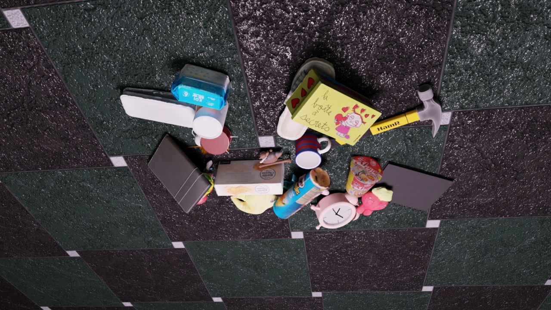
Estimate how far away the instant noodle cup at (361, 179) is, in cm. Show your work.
Edges: (361, 155), (361, 196)
Real span ≈ 12.8 cm
Apparent span = 196 - 155 = 41 px
Focal length ≈ 390 px
Depth = focal length * real span / apparent span = 390 * 12.8 / 41 = 121.8 cm
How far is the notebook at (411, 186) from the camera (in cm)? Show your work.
Edges: (382, 169), (449, 187)
Real span ≈ 22.5 cm
Apparent span = sqrt((449 - 382)^2 + (187 - 169)^2) = 69 px
Depth = focal length * real span / apparent span = 390 * 22.5 / 69 = 127.2 cm
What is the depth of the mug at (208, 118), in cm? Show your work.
Edges: (226, 101), (197, 135)
Real span ≈ 12.0 cm
Apparent span = sqrt((226 - 197)^2 + (135 - 101)^2) = 45 px
Depth = focal length * real span / apparent span = 390 * 12.0 / 45 = 104.0 cm
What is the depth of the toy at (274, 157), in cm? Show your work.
Edges: (258, 165), (290, 159)
Real span ≈ 10.2 cm
Apparent span = sqrt((290 - 258)^2 + (165 - 159)^2) = 33 px
Depth = focal length * real span / apparent span = 390 * 10.2 / 33 = 120.5 cm
